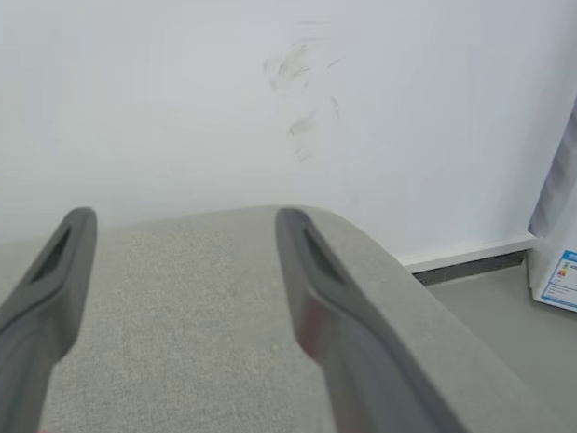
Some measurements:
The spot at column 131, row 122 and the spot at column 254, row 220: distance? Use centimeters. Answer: It's about 21.8 cm.
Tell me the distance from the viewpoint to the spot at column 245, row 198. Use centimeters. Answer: Looks like 68.8 cm.
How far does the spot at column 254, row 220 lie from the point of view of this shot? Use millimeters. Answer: Roughly 492 mm.
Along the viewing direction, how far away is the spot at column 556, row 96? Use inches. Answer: The depth is 33.5 in.
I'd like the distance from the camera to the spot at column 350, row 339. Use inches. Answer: I'd say 3.1 in.
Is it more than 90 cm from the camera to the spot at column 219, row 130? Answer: No
